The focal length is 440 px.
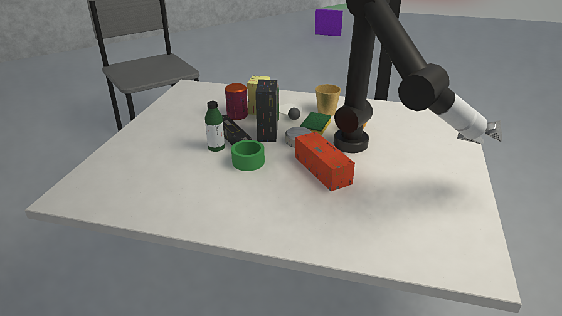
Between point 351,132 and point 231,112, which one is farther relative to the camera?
point 231,112

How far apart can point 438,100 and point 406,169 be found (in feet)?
1.098

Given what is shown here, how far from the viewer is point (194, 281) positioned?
1.741 meters

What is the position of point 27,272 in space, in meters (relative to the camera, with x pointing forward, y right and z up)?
(1.780, -1.036, -0.468)

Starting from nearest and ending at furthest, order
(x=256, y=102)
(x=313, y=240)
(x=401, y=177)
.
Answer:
(x=313, y=240), (x=401, y=177), (x=256, y=102)

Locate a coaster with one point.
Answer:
(286,108)

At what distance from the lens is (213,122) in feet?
4.215

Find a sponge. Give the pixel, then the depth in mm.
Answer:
[317, 122], 1447 mm

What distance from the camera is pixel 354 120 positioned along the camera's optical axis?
4.165ft

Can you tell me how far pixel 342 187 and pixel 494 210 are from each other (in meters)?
0.384

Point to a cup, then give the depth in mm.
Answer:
(327, 100), 1497 mm

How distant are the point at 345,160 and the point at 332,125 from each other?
34.6 cm

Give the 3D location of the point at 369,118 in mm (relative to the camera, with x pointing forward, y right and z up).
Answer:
(1320, 267, 121)

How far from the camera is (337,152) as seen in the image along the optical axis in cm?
120.0

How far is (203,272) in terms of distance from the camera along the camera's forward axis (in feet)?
5.839

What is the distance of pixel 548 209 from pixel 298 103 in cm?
140.8

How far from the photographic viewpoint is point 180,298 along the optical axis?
1669mm

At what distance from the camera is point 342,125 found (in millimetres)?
1303

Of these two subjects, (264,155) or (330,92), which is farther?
(330,92)

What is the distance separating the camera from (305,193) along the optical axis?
3.800 ft
